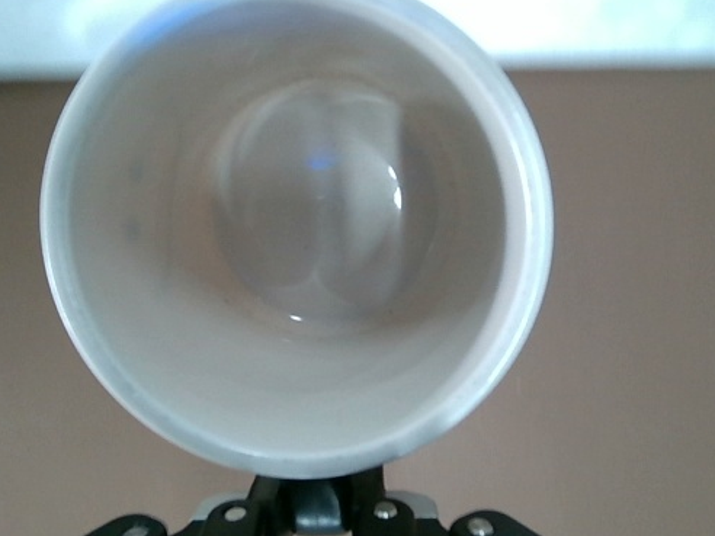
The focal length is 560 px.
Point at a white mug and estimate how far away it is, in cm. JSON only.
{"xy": [295, 221], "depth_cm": 19.2}
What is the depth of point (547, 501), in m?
0.27
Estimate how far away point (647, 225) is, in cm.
27.0
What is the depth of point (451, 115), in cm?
13.1
